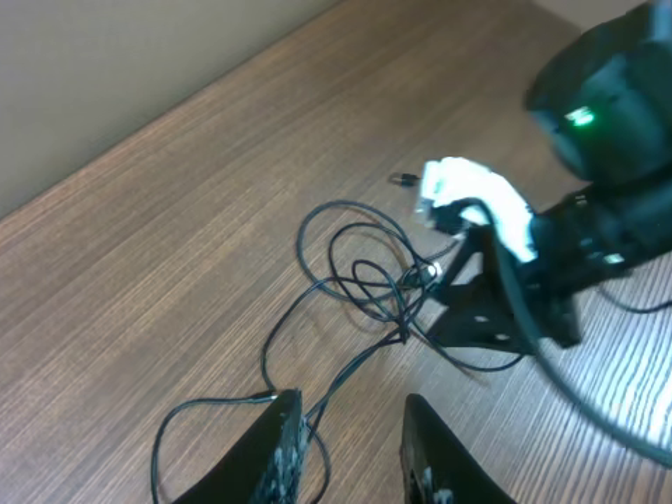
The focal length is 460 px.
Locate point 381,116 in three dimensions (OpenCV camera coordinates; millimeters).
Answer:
(59, -172, 577)

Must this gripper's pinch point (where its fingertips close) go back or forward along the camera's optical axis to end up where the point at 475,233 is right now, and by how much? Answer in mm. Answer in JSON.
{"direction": "forward", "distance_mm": 186}

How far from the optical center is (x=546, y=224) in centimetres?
26.9

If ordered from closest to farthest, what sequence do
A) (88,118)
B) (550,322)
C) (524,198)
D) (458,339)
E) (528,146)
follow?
(550,322) < (458,339) < (88,118) < (524,198) < (528,146)

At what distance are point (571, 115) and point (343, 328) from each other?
28.0cm

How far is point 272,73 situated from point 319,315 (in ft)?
1.09

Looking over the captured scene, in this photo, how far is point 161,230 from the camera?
45.3 cm

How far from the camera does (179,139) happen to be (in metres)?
0.51

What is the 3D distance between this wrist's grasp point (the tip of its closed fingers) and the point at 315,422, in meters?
0.31

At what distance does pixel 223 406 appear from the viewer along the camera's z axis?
381 mm

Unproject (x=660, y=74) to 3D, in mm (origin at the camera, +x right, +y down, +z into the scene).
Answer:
(139, -76, 187)

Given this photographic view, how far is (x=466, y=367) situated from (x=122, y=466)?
302 millimetres

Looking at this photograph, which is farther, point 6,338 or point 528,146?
point 528,146

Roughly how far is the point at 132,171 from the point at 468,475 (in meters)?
0.49

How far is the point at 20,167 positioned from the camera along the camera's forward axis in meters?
0.43

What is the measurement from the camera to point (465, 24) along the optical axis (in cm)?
71.0

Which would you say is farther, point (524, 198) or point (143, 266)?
point (524, 198)

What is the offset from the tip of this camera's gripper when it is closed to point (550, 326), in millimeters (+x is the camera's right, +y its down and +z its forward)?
(126, 11, 171)

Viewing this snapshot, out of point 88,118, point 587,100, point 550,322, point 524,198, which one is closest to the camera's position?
point 587,100

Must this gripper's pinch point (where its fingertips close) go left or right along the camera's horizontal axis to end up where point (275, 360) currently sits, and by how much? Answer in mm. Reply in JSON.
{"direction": "left", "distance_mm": 57}

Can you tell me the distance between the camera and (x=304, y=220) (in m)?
0.48

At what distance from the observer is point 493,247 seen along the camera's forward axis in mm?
274

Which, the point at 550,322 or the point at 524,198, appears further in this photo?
the point at 524,198

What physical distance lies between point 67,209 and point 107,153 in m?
0.08

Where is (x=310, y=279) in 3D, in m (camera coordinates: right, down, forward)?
(-0.025, 0.027, 0.450)

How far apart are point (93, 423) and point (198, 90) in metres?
0.39

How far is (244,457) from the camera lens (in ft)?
0.21
